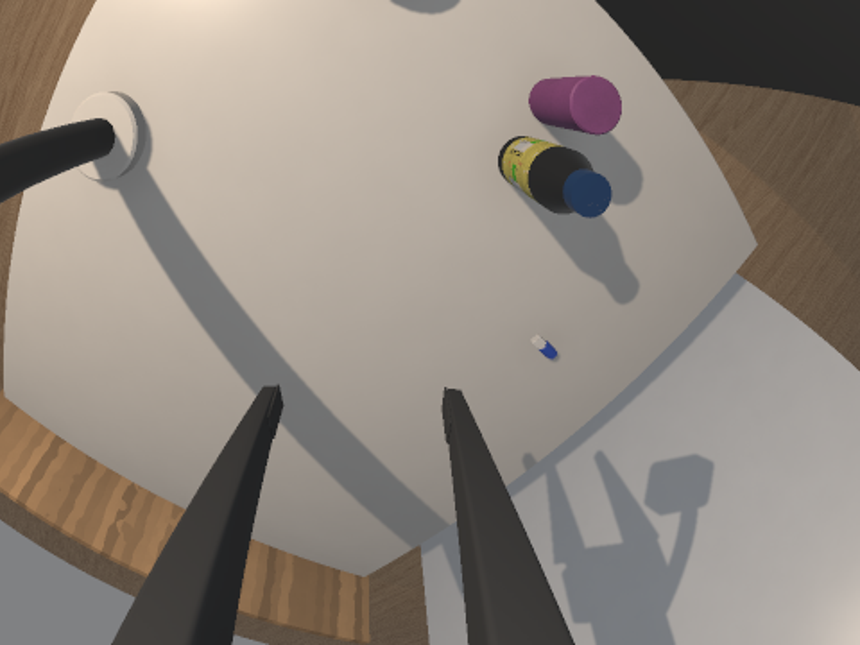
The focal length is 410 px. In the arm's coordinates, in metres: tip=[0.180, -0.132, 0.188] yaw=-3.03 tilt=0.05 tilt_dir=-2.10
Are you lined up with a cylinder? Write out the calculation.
Cylinder: at (577, 103)
Where the gripper would land: (371, 212)
Gap right in the picture ≈ 0.146 m
Gap up in the picture ≈ 0.114 m
Picture right, in the arm's axes = (cos(yaw), sin(yaw)) = (cos(-3.03), sin(-3.03)) = (-0.994, -0.111)
Picture up, in the arm's axes = (-sin(yaw), cos(yaw)) = (0.111, -0.994)
Move = gap right × picture right + gap up × picture up = 0.146 × (-0.994, -0.111) + 0.114 × (0.111, -0.994) = (-0.132, -0.130) m
New position = tip + move = (0.180, -0.132) + (-0.132, -0.130) = (0.048, -0.262) m
Distance to move = √((-0.132)² + (-0.130)²) = 0.185 m
Lined up (within 0.02 m)? 0.185 ≥ 0.02, so no
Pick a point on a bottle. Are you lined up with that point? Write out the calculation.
Bottle: at (554, 176)
Where the gripper would land: (371, 212)
Gap right in the picture ≈ 0.123 m
Gap up in the picture ≈ 0.061 m
Picture right, in the arm's axes = (cos(yaw), sin(yaw)) = (cos(-3.03), sin(-3.03)) = (-0.994, -0.111)
Picture up, in the arm's axes = (-sin(yaw), cos(yaw)) = (0.111, -0.994)
Move = gap right × picture right + gap up × picture up = 0.123 × (-0.994, -0.111) + 0.061 × (0.111, -0.994) = (-0.115, -0.074) m
New position = tip + move = (0.180, -0.132) + (-0.115, -0.074) = (0.065, -0.206) m
Distance to move = √((-0.115)² + (-0.074)²) = 0.137 m
Lined up (within 0.02 m)? 0.137 ≥ 0.02, so no
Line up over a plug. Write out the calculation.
Plug: at (543, 346)
Where the gripper would land: (371, 212)
Gap right in the picture ≈ 0.192 m
Gap up in the picture ≈ -0.142 m
Picture right, in the arm's axes = (cos(yaw), sin(yaw)) = (cos(-3.03), sin(-3.03)) = (-0.994, -0.111)
Picture up, in the arm's axes = (-sin(yaw), cos(yaw)) = (0.111, -0.994)
Move = gap right × picture right + gap up × picture up = 0.192 × (-0.994, -0.111) + (-0.142) × (0.111, -0.994) = (-0.207, 0.120) m
New position = tip + move = (0.180, -0.132) + (-0.207, 0.120) = (-0.027, -0.012) m
Distance to move = √((-0.207)² + 0.120²) = 0.239 m
Lined up before moving (within 0.02 m)? 0.239 ≥ 0.02, so no
